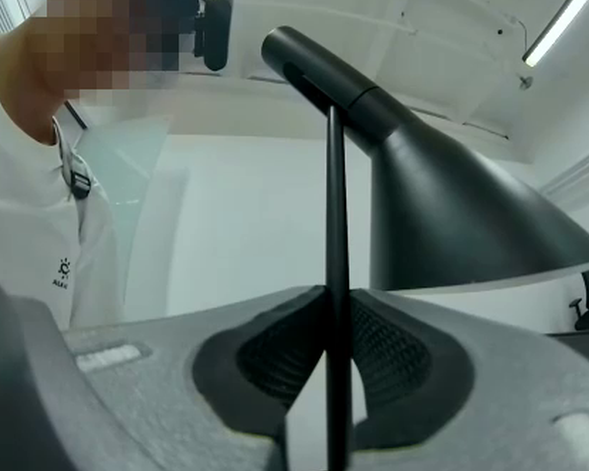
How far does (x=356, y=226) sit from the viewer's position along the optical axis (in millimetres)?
1486

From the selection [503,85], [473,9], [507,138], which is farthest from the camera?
[507,138]

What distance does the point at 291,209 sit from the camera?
1556 mm

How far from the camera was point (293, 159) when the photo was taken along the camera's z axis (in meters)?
1.683

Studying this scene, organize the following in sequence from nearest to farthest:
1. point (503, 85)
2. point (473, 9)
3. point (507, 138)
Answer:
1. point (473, 9)
2. point (503, 85)
3. point (507, 138)

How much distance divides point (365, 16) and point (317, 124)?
118.0cm

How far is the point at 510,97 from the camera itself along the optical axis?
172.3 centimetres

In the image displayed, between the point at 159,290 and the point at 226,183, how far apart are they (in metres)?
0.892

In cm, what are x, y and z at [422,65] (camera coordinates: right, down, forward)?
(148.9, -198.2, 173.7)

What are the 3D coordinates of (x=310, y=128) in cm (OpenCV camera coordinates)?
(13.7, -109.0, 200.8)

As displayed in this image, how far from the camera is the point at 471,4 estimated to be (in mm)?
888

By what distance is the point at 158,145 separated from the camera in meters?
1.252

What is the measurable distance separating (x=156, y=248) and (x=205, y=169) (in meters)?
0.703

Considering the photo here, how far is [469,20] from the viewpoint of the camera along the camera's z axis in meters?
1.051

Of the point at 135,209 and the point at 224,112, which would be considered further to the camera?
the point at 224,112

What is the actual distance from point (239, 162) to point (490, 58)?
307.9cm

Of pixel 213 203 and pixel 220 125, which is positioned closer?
pixel 213 203

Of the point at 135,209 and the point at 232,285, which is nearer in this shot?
the point at 135,209

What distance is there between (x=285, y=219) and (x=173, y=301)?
94.0 centimetres

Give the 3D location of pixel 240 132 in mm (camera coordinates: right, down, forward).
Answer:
(-567, -995, 1971)

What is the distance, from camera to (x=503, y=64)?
4.108 feet

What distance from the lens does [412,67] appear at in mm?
1787

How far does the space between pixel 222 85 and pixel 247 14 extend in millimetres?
895
